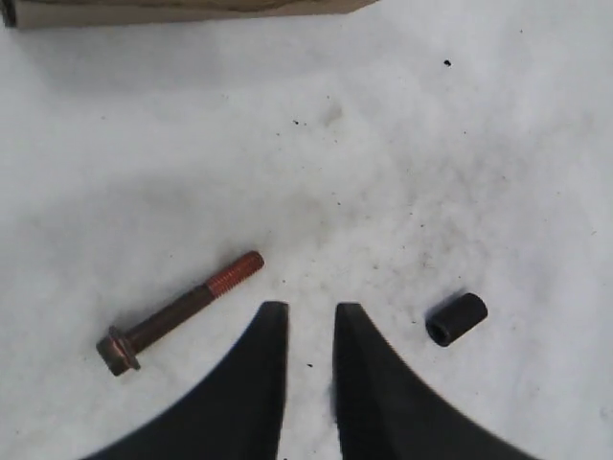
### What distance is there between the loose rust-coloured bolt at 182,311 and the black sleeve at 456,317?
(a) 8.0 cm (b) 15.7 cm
(b) 15.7 cm

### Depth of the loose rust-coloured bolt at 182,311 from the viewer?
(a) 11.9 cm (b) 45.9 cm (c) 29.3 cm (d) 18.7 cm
(d) 18.7 cm

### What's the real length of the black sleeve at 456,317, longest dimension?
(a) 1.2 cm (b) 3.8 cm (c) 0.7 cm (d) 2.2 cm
(b) 3.8 cm

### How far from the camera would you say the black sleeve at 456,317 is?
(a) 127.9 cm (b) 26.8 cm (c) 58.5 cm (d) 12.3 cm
(b) 26.8 cm

